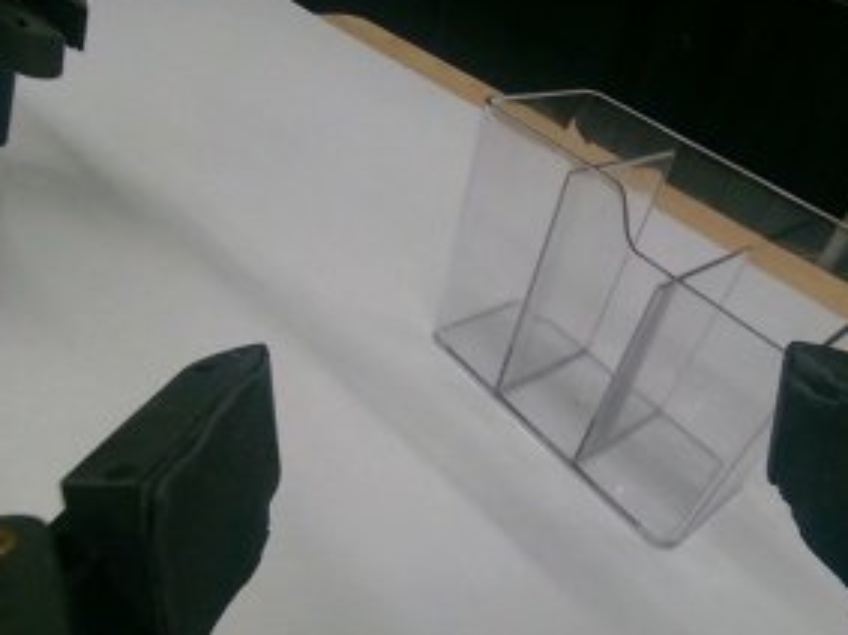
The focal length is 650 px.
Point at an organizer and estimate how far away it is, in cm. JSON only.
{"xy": [645, 271], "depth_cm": 18.5}
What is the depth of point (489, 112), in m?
0.212
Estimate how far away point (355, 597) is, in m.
0.181
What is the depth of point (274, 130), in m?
0.396
